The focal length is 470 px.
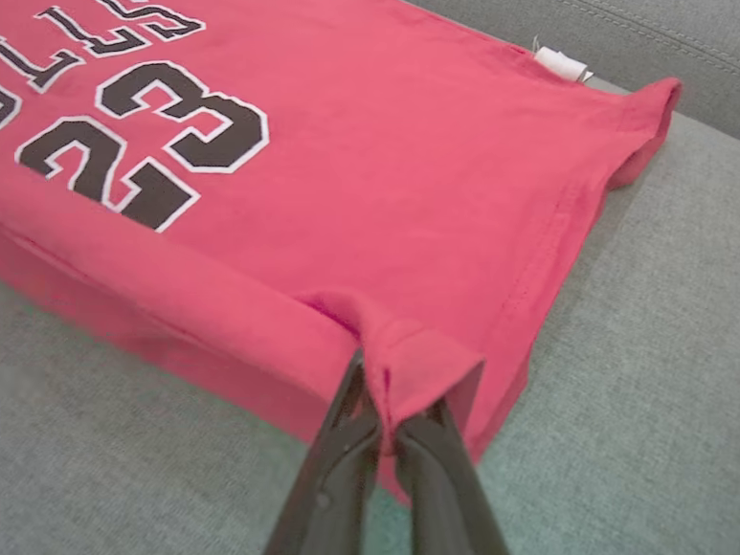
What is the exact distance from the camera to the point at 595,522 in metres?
0.142

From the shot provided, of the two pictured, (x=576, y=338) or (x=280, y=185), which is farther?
(x=280, y=185)

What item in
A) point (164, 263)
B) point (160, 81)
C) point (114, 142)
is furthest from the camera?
point (160, 81)

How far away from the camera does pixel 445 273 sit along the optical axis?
0.177 metres

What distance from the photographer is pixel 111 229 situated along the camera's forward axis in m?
0.151

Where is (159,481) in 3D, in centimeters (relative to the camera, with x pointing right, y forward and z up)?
(-6.8, 14.7, -6.5)

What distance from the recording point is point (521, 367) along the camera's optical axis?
158mm

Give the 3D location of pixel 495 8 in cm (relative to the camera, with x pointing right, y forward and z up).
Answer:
(9.9, 38.5, 21.1)

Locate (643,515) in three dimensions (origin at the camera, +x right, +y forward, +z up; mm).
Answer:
(90, 144, -78)

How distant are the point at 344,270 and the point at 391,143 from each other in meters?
0.071

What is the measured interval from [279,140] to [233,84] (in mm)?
44

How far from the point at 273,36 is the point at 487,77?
0.368 ft

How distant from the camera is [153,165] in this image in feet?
0.653

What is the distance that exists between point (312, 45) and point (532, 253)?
0.161 metres

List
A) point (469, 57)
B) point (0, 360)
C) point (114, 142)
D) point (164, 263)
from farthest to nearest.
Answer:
point (469, 57)
point (114, 142)
point (0, 360)
point (164, 263)

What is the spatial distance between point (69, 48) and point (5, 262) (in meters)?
0.123

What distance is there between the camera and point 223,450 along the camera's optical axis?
0.495 ft

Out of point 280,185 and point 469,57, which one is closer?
point 280,185

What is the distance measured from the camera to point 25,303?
0.175 meters

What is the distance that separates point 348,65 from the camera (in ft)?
0.806

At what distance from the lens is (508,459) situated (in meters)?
0.151

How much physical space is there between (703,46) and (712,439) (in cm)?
30.7

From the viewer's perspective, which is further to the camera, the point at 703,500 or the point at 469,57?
the point at 469,57
